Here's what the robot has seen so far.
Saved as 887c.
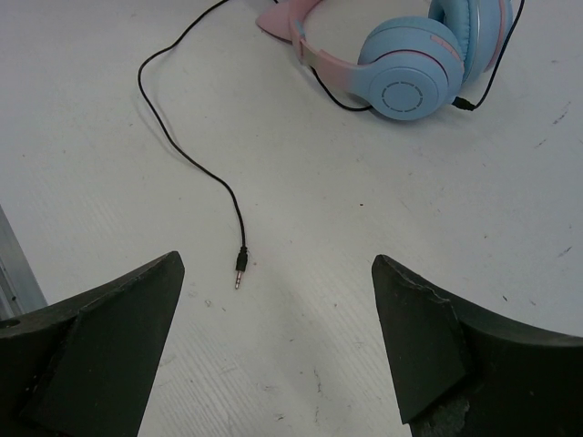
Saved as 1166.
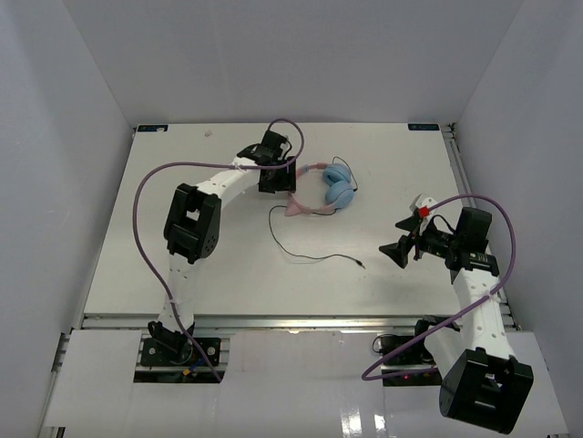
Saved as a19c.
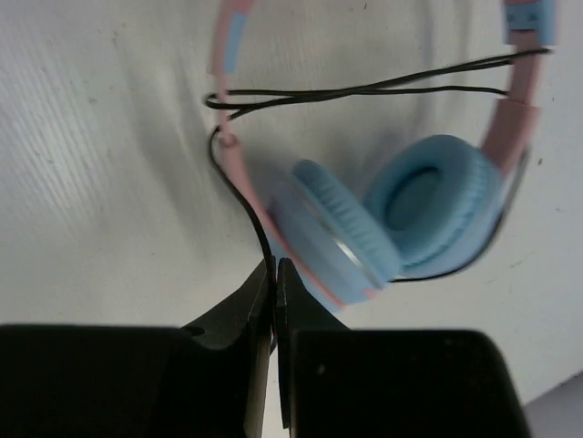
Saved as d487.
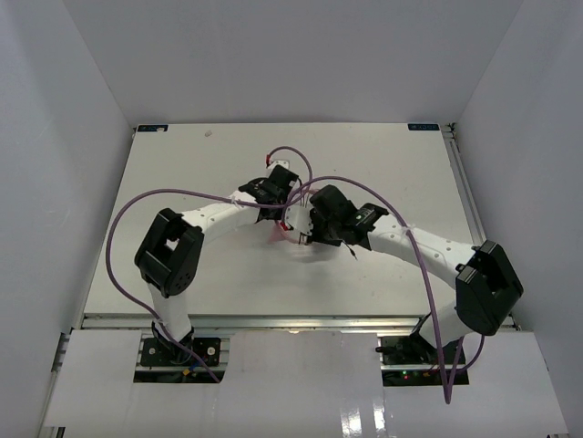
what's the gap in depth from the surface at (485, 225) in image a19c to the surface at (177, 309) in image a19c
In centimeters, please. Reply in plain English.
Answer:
Roughly 6.4 centimeters farther from the camera.
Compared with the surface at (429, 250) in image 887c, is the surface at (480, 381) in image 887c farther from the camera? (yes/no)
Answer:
No.
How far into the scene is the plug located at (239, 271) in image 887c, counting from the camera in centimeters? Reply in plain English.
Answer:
28.8 centimeters from the camera.
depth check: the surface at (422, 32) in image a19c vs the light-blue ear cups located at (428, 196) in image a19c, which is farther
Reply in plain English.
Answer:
The surface at (422, 32) in image a19c sits farther back.
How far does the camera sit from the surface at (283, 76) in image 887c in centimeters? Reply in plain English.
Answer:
Depth: 35.6 centimeters.
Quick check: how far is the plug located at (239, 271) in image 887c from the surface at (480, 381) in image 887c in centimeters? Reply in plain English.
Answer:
The distance is about 23.3 centimeters.
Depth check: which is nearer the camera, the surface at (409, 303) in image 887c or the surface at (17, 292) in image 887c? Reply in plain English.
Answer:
the surface at (409, 303) in image 887c
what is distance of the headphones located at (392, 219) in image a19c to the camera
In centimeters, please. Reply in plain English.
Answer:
The depth is 21.3 centimeters.
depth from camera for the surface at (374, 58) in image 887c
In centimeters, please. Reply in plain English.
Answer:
Around 28.7 centimeters.
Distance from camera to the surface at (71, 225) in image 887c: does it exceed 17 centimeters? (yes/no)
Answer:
Yes.
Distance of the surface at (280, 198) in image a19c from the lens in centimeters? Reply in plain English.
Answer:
It's roughly 18.8 centimeters from the lens.
